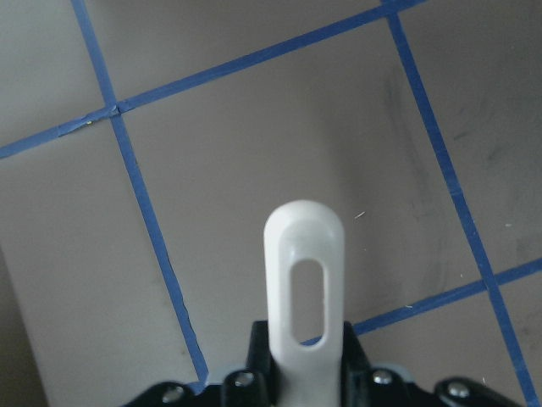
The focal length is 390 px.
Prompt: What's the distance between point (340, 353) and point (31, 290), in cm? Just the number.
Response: 29.8

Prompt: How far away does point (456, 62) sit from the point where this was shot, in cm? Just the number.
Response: 32.0

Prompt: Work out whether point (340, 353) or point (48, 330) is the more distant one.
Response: point (48, 330)

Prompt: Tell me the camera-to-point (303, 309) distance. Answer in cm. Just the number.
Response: 32.0

